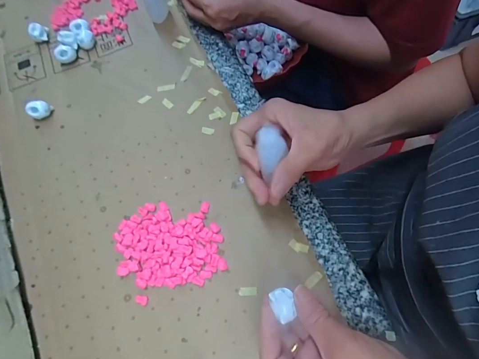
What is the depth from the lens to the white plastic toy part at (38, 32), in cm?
42.8
